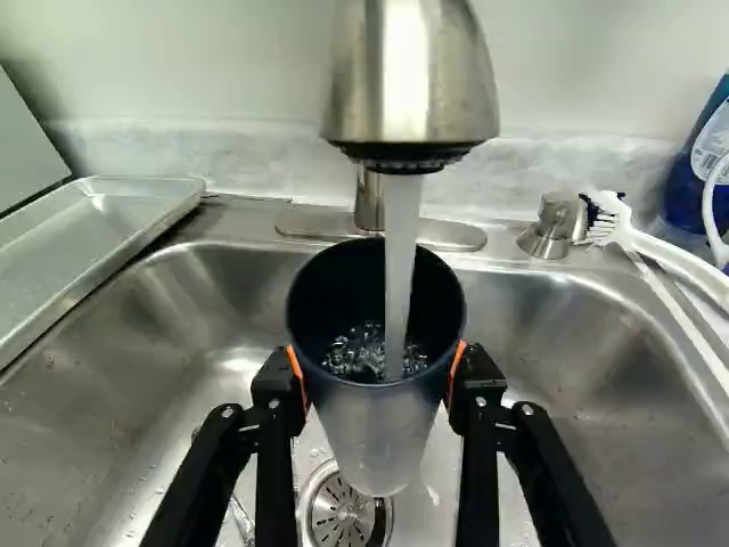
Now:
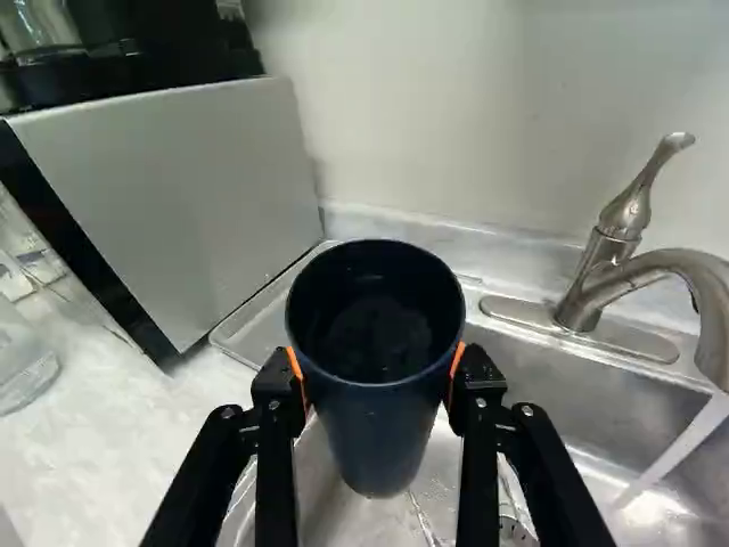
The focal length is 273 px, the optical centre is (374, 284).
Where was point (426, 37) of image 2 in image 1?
out of view
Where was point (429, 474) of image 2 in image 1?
hidden
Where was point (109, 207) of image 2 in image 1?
out of view
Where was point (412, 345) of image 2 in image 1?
moved
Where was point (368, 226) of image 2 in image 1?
[130, 146]
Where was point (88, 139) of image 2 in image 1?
out of view
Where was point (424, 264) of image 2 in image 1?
moved
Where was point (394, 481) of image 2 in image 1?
moved
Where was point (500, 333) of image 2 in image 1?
[295, 252]
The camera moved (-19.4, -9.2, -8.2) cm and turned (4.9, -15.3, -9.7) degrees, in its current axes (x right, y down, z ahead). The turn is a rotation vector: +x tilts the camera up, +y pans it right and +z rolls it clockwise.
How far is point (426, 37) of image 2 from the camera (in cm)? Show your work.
Same point in image 1: out of view, so can't triangulate
Estimated depth ≈ 37.6 cm
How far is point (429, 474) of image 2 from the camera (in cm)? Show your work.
Same point in image 1: hidden, so can't triangulate
Estimated depth ≈ 45.3 cm
